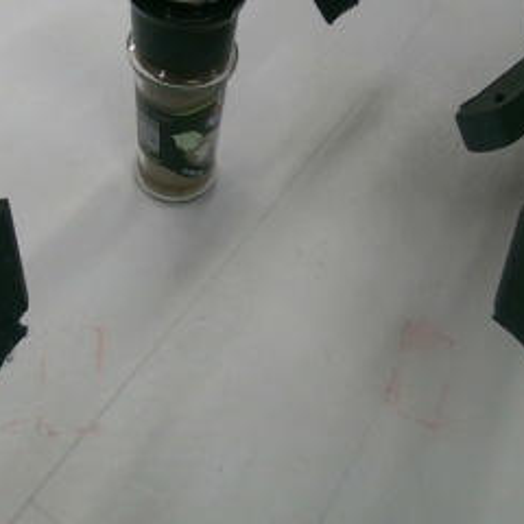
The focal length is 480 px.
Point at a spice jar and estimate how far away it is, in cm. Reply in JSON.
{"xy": [182, 38], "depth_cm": 15.9}
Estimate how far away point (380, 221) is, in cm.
25.0
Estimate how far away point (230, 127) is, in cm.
26.9
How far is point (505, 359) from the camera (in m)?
0.22
